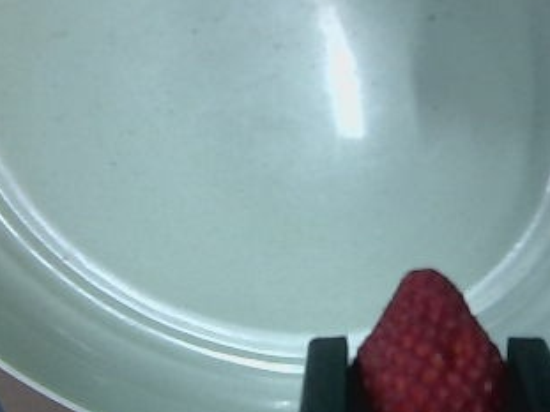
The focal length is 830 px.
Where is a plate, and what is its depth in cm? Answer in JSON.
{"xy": [177, 50], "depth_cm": 18.2}
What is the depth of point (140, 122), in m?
0.195
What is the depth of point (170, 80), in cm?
18.7
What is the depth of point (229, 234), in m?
0.211
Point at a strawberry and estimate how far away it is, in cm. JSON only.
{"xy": [430, 370], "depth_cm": 13.4}
